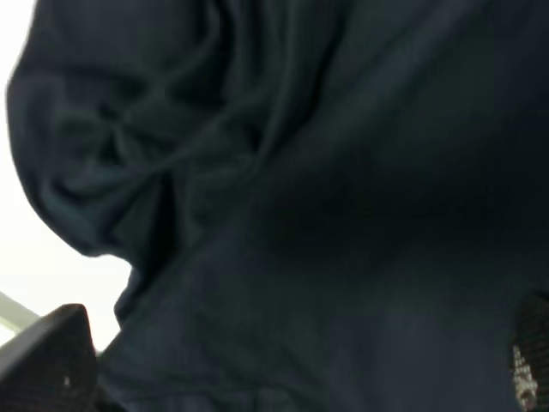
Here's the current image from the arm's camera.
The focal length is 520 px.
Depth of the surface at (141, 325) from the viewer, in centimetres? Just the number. 24.2
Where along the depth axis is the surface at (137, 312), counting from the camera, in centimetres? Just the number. 24.7
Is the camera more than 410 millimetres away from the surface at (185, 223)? No.
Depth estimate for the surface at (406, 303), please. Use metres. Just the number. 0.241
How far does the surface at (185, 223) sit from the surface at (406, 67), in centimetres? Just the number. 12.2
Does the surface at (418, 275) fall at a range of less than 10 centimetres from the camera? No.
